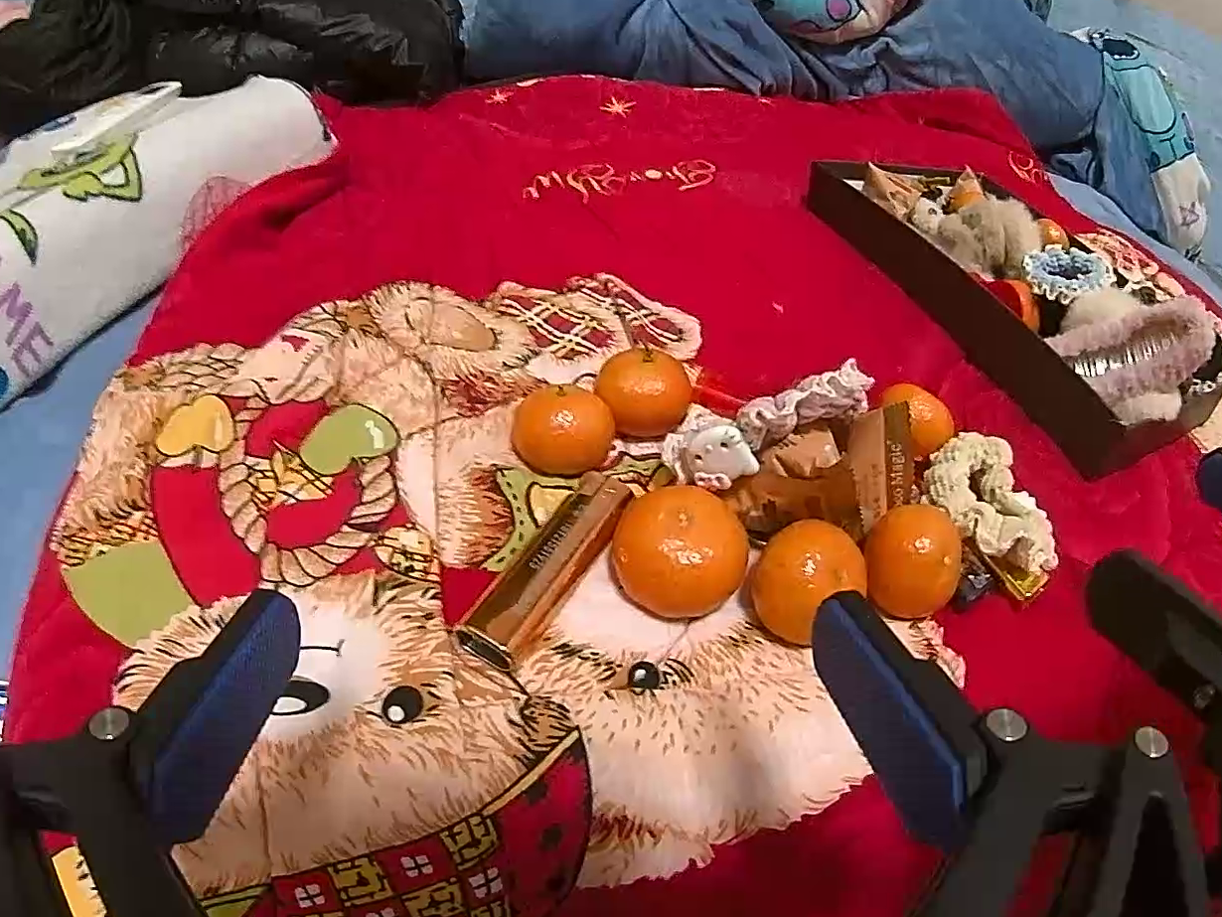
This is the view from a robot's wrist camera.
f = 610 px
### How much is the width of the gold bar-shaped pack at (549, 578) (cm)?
Looks like 2.0 centimeters.

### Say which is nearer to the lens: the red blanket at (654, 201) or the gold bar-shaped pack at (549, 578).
That would be the gold bar-shaped pack.

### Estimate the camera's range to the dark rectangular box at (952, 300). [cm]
The dark rectangular box at (952, 300) sits about 30.4 centimeters away.

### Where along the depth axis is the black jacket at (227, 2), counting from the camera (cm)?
Roughly 49.2 centimeters.

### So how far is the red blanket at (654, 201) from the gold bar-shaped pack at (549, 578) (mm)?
329 millimeters

